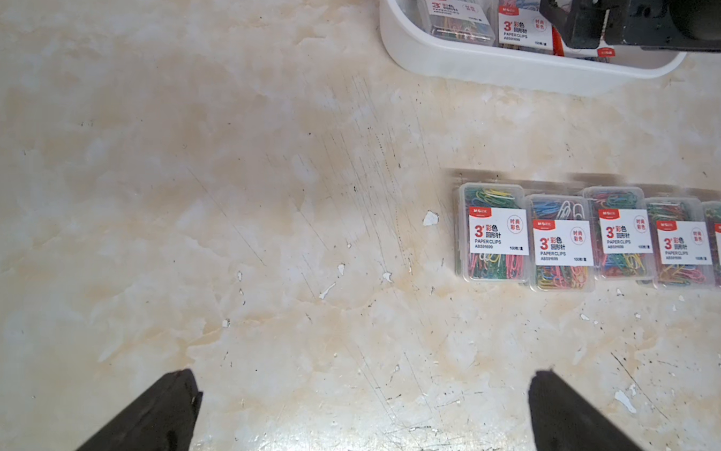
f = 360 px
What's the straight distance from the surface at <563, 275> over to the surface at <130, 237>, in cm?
31.6 cm.
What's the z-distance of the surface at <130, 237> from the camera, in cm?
25.5 cm.
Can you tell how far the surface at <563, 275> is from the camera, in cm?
27.4 cm.
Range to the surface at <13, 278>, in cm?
24.2 cm.
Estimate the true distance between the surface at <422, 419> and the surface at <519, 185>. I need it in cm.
17.7 cm.
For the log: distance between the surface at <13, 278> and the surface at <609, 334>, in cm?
44.2 cm.
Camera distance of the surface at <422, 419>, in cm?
27.4 cm.
